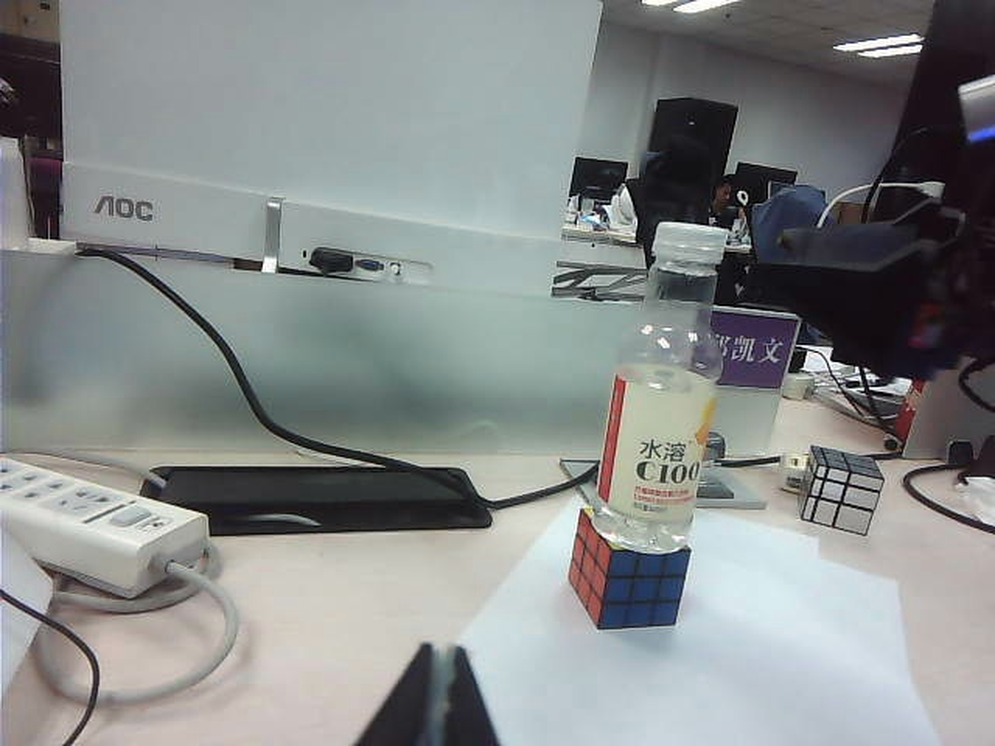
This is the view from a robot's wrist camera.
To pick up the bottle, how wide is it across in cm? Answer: 6.0 centimetres.
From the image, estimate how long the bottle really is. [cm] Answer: 20.4 centimetres.
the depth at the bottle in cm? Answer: 42.0 centimetres.
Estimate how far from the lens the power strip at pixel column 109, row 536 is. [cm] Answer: 40.1 centimetres.
